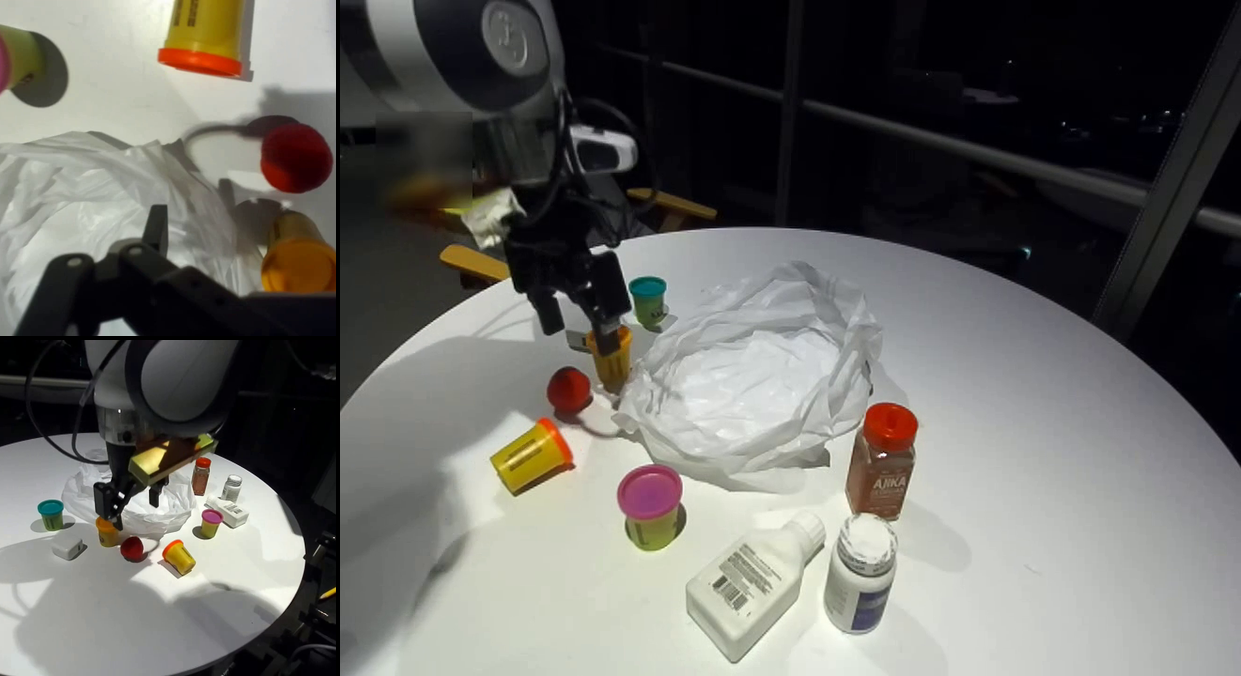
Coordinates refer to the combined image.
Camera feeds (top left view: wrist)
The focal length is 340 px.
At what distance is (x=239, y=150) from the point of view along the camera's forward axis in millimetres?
243

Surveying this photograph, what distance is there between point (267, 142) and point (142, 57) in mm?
103

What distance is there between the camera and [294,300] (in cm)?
9.2

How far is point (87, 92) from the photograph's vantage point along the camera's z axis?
0.26 meters

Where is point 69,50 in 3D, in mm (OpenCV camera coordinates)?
(-68, -82, 247)

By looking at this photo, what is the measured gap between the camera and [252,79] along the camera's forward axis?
0.741 ft

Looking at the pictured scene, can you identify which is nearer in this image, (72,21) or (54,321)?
(54,321)

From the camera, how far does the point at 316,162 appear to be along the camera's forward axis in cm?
19.2

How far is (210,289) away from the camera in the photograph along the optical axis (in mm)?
88

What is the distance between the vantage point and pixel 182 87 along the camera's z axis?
0.24m

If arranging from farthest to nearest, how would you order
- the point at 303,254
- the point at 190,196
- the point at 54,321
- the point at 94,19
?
the point at 94,19
the point at 190,196
the point at 303,254
the point at 54,321

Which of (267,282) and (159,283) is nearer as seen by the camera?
(159,283)

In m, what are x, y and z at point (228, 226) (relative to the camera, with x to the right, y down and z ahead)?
(0.042, 0.040, 0.230)

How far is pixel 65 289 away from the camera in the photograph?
97mm

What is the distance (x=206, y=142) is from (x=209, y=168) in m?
0.02

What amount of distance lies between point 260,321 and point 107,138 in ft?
0.68
